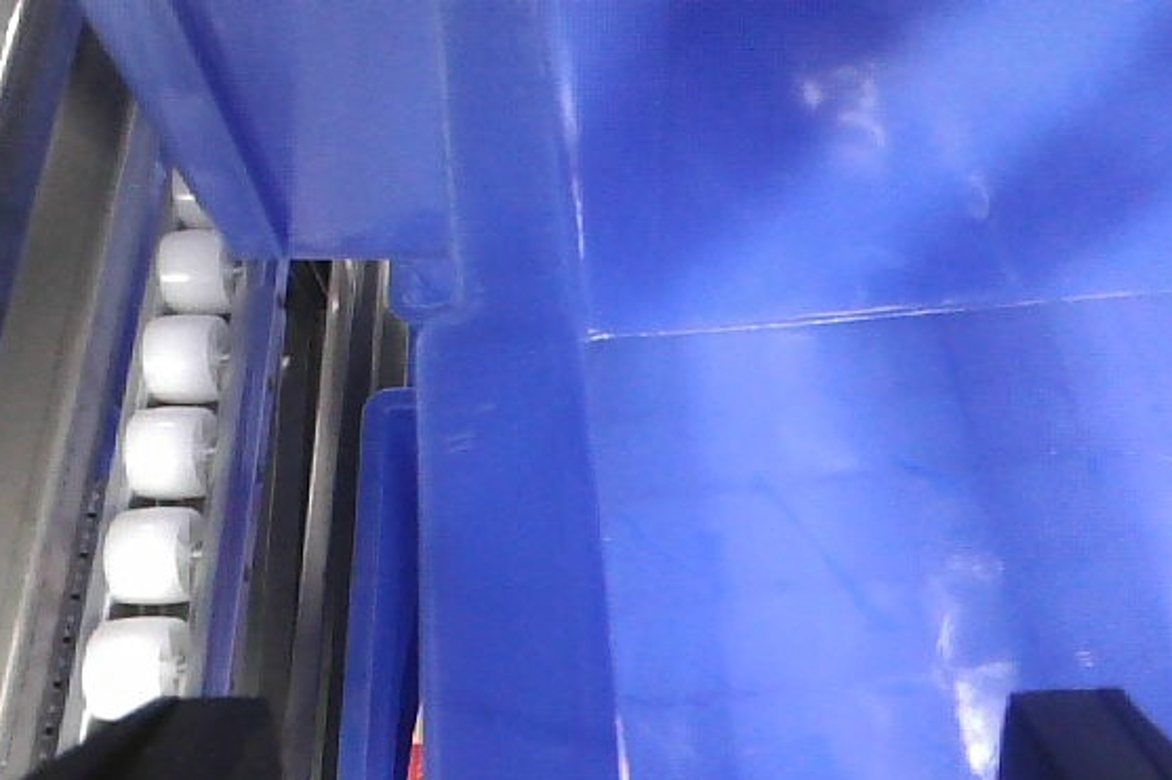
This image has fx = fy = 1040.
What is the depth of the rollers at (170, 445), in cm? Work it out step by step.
Actual size ≈ 3.4 cm
Edge pixels: (170, 408), (170, 499)
Apparent size = 499 - 408 = 91 px
Distance from the camera = focal length · actual size / apparent size = 1040 · 3.4 / 91 = 38.9 cm
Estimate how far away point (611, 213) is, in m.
0.273
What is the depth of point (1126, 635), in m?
0.294
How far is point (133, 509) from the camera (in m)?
0.364
